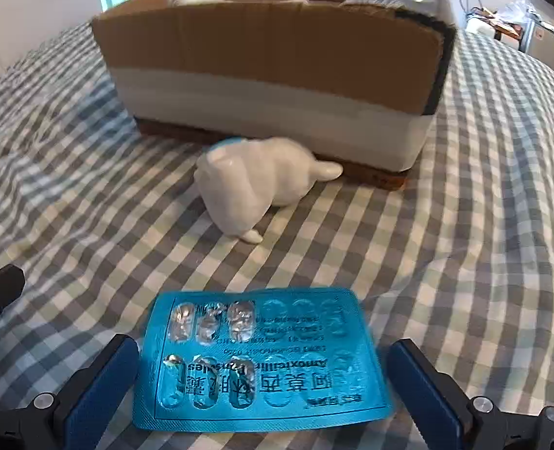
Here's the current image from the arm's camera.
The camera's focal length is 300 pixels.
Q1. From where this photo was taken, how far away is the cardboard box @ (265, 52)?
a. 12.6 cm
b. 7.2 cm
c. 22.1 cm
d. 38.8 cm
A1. a

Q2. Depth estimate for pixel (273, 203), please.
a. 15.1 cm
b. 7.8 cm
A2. a

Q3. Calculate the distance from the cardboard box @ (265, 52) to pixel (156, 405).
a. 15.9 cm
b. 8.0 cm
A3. a

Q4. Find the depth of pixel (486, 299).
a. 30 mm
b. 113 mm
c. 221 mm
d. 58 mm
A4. b

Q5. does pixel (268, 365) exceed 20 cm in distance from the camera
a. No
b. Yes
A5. a

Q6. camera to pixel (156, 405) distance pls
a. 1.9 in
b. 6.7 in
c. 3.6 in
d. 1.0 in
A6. c

